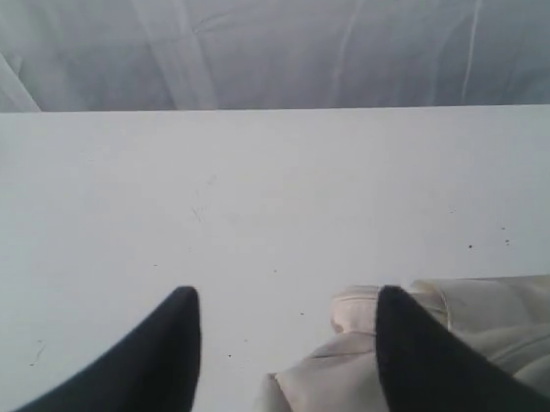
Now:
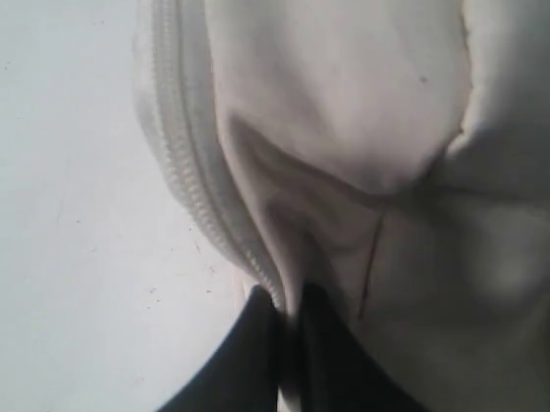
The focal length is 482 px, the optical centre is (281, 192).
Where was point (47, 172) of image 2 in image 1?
out of view
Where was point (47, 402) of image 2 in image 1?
out of view
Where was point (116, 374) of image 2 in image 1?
out of view
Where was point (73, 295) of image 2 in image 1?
out of view
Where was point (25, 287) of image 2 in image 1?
out of view
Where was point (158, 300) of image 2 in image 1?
out of view
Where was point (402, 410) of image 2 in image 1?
on the gripper
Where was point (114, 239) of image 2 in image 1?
out of view
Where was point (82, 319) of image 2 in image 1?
out of view
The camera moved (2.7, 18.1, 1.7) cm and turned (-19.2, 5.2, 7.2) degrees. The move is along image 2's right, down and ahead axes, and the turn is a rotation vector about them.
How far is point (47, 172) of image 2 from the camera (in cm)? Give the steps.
In image 1: out of view, so can't triangulate
Estimated depth ≈ 31.4 cm
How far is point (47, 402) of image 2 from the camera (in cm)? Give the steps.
In image 1: out of view, so can't triangulate
Estimated depth ≈ 25.7 cm
